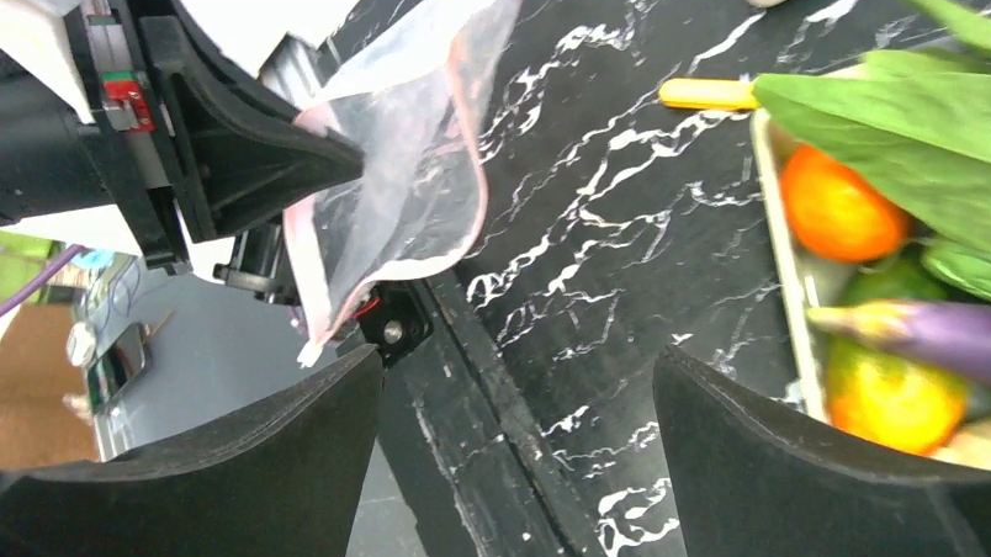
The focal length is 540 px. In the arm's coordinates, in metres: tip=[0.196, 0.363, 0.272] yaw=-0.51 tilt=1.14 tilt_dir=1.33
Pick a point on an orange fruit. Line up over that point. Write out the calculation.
Orange fruit: pixel (847, 223)
Spot straight below the gripper: (698, 372)
Error right in the image ≈ 0.094 m
Error up in the image ≈ 0.071 m
Image right, in the arm's axes = (cos(yaw), sin(yaw)) = (cos(-0.51), sin(-0.51)) = (0.873, -0.488)
Image up, in the arm's axes = (-sin(yaw), cos(yaw)) = (0.488, 0.873)
Move = error right × image right + error up × image up = 0.094 × (0.873, -0.488) + 0.071 × (0.488, 0.873) = (0.117, 0.016) m
Goal = tip + move = (0.196, 0.363) + (0.117, 0.016) = (0.313, 0.379) m
Length of the move = √(0.117² + 0.016²) = 0.118 m
Already lined up (within 0.02 m)? 0.118 ≥ 0.02, so no
